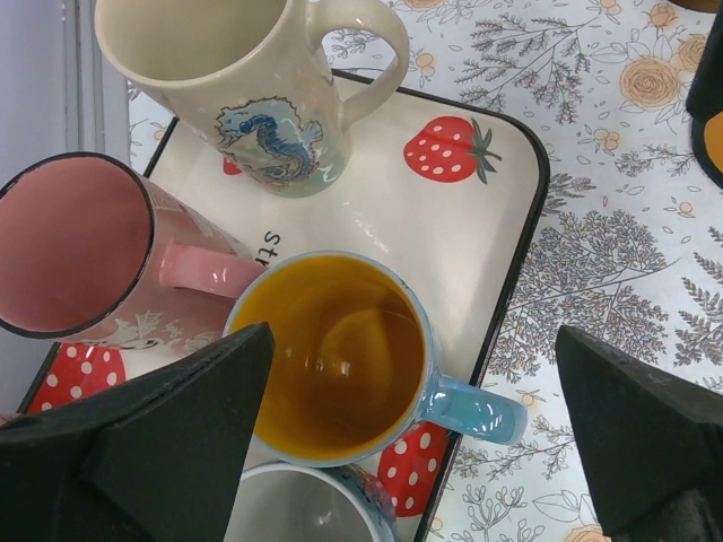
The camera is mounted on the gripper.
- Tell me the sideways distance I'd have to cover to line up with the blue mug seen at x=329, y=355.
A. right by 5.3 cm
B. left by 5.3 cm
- B
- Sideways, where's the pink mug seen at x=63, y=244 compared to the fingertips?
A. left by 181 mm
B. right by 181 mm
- A
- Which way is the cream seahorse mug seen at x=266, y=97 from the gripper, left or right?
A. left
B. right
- A
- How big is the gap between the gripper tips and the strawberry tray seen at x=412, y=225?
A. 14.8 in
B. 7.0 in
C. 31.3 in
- B
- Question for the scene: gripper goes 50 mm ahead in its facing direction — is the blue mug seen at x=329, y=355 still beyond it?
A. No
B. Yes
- B
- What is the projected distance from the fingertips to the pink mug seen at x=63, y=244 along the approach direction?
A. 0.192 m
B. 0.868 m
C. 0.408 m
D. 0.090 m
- D
